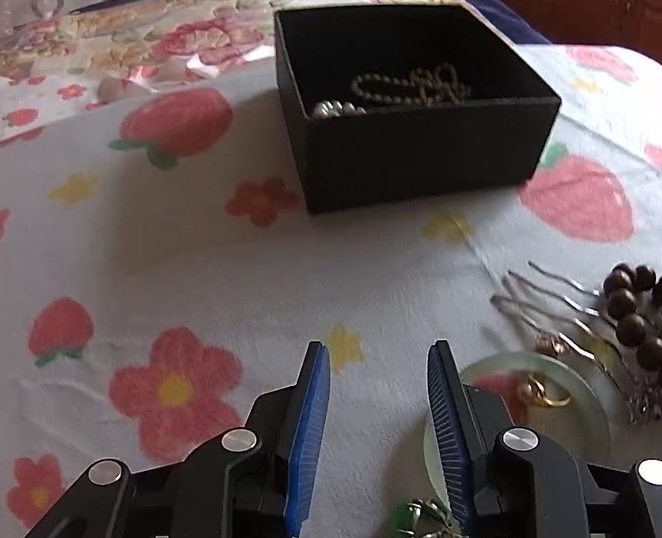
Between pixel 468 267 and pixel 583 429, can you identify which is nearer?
pixel 583 429

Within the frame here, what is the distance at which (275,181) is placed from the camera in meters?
0.229

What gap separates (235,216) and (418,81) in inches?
6.13

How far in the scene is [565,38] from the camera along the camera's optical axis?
4.440ft

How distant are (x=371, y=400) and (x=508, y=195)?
13.4 centimetres

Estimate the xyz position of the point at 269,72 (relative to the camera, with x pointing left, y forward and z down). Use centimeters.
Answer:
(4.7, 30.1, -14.1)

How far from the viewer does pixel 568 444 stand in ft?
0.473

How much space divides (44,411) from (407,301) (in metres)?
0.162

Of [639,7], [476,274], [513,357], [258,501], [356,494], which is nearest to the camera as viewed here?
[258,501]

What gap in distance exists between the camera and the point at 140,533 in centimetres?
6.0

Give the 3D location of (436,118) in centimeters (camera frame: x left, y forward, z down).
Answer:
(-4.4, 18.0, -6.4)

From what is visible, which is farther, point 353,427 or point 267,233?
point 267,233

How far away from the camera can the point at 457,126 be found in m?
0.186

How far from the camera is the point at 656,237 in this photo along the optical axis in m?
0.206

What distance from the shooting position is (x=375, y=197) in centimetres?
21.4

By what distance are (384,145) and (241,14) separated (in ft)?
3.433

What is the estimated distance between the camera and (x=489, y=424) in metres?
0.081

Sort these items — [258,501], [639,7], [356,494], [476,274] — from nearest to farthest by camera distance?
[258,501], [356,494], [476,274], [639,7]

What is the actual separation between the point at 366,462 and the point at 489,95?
216 mm

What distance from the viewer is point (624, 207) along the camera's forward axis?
0.220 m

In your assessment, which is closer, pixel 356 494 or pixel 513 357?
pixel 356 494

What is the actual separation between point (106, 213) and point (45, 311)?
0.064 meters

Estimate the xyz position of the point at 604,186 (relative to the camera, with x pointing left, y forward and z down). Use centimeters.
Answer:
(-16.3, 23.0, -4.9)
